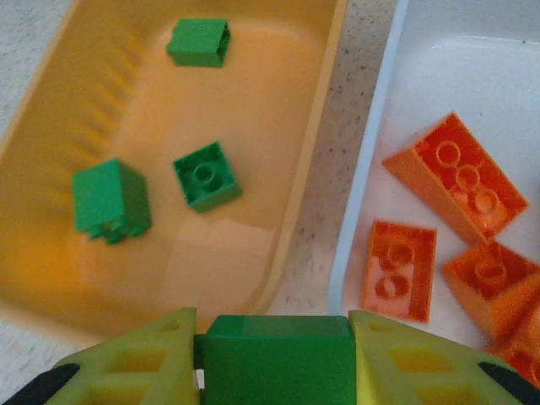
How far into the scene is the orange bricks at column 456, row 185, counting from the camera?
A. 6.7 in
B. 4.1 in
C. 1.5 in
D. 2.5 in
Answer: A
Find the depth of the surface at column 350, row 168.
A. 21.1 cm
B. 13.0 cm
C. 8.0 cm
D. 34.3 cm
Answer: A
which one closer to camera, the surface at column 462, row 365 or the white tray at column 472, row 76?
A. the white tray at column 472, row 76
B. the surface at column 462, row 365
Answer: B
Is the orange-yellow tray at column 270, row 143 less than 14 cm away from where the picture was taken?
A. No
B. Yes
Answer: A
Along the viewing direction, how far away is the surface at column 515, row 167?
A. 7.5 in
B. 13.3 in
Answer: A
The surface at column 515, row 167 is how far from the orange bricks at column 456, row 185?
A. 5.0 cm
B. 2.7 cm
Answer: A
